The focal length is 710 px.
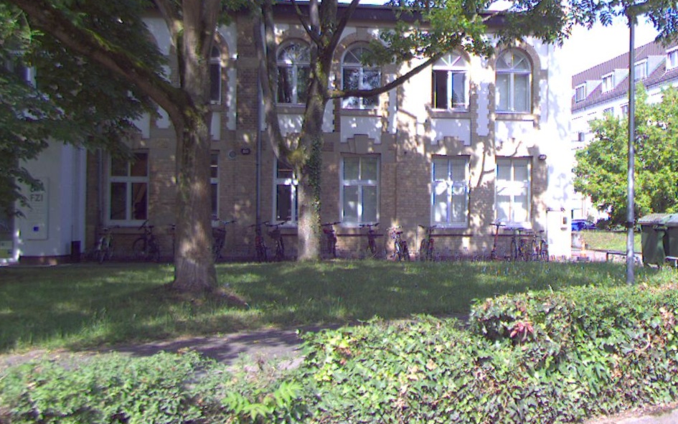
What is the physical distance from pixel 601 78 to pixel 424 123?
5256cm

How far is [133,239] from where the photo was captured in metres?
22.5

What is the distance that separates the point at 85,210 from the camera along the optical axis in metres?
20.6

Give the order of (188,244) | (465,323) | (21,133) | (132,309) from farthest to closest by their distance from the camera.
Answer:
(188,244) > (21,133) > (132,309) > (465,323)

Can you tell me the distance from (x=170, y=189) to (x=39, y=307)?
13774 millimetres

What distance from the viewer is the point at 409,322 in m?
7.98

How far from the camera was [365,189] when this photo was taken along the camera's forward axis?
76.9 feet

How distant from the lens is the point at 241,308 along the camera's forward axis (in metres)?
8.81

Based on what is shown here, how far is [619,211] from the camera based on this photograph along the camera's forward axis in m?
39.8

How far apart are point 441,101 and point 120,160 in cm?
1013

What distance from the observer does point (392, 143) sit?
2275 centimetres

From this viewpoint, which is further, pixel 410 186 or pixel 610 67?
pixel 610 67

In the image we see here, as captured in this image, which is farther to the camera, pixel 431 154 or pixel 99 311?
pixel 431 154

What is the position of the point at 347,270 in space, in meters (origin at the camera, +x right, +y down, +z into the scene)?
(0.18, 1.08, 13.62)

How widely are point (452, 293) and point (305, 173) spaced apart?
13210 millimetres

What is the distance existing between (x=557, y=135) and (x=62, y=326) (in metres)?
18.5

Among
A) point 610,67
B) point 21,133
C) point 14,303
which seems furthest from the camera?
point 610,67

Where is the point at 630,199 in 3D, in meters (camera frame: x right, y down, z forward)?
(15.66, -0.65, 36.55)

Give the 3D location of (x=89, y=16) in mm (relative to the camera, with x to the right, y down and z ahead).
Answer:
(-2714, -2061, 8109)

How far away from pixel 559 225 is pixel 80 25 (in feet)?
57.2

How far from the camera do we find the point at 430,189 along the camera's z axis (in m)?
22.7

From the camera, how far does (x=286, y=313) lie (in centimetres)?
831

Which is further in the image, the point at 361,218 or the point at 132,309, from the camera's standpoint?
the point at 361,218
